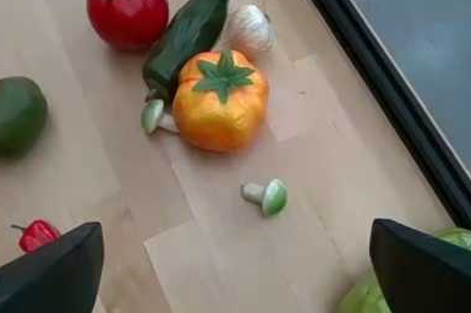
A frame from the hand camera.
Query: When the green fruit at (7, 115) is moved to the orange pepper at (219, 104), does it go right or left in the photo?
A. right
B. left
Result: A. right
Query: If the fingertips moved straight toward the garlic bulb at (250, 31) and could travel 20 centimetres, would they fall short of it?
A. No
B. Yes
Result: B. Yes
Query: Is the orange pepper at (219, 104) down or up from the tomato at (127, 5) as it appears in the image?
A. down
B. up
Result: A. down
